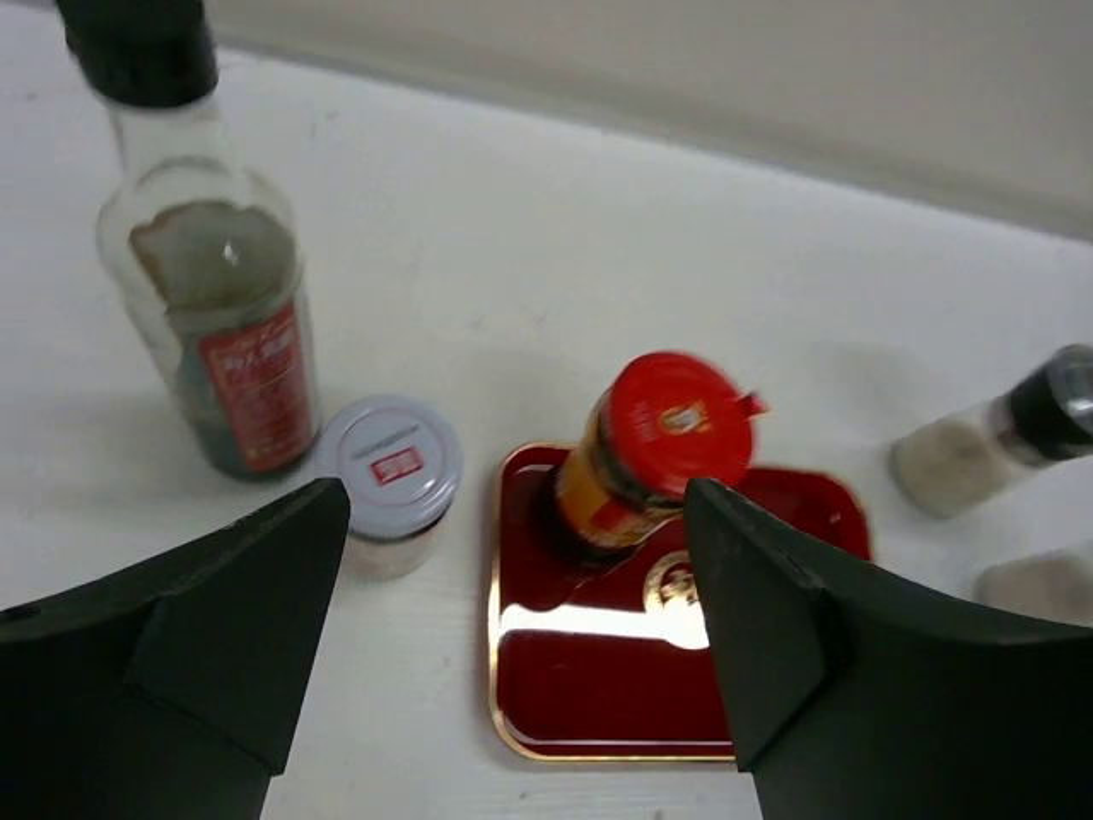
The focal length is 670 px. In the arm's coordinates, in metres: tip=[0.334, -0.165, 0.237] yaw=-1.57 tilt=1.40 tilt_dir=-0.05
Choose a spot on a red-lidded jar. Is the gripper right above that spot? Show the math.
Red-lidded jar: at (670, 426)
Spot straight below the gripper: (406, 657)
Offset right in the image: about 0.083 m
Offset up in the image: about 0.071 m
Image right, in the arm's axes = (cos(yaw), sin(yaw)) = (cos(-1.57), sin(-1.57)) = (0.001, -1.000)
Image up, in the arm's axes = (-sin(yaw), cos(yaw)) = (1.000, 0.001)
Move = offset right * image right + offset up * image up = 0.083 * (0.001, -1.000) + 0.071 * (1.000, 0.001) = (0.071, -0.083) m
Target = tip + move = (0.334, -0.165) + (0.071, -0.083) = (0.405, -0.248) m
Distance to move = sqrt(0.071^2 + (-0.083)^2) = 0.109 m
Lined up (within 0.02 m)? 0.109 >= 0.02, so no
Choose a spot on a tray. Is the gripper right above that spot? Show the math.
Tray: at (602, 665)
Spot straight below the gripper: (406, 657)
Offset right in the image: about 0.103 m
Offset up in the image: about 0.000 m
Image right, in the arm's axes = (cos(yaw), sin(yaw)) = (cos(-1.57), sin(-1.57)) = (0.001, -1.000)
Image up, in the arm's axes = (-sin(yaw), cos(yaw)) = (1.000, 0.001)
Move = offset right * image right + offset up * image up = 0.103 * (0.001, -1.000) + 0.000 * (1.000, 0.001) = (0.000, -0.103) m
Target = tip + move = (0.334, -0.165) + (0.000, -0.103) = (0.334, -0.268) m
Distance to move = sqrt(0.000^2 + (-0.103)^2) = 0.103 m
Lined up (within 0.02 m)? 0.103 >= 0.02, so no
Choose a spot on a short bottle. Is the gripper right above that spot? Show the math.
Short bottle: at (962, 460)
Spot straight below the gripper: (406, 657)
Offset right in the image: about 0.328 m
Offset up in the image: about 0.123 m
Image right, in the arm's axes = (cos(yaw), sin(yaw)) = (cos(-1.57), sin(-1.57)) = (0.001, -1.000)
Image up, in the arm's axes = (-sin(yaw), cos(yaw)) = (1.000, 0.001)
Move = offset right * image right + offset up * image up = 0.328 * (0.001, -1.000) + 0.123 * (1.000, 0.001) = (0.123, -0.328) m
Target = tip + move = (0.334, -0.165) + (0.123, -0.328) = (0.457, -0.493) m
Distance to move = sqrt(0.123^2 + (-0.328)^2) = 0.350 m
Lined up (within 0.02 m)? 0.350 >= 0.02, so no
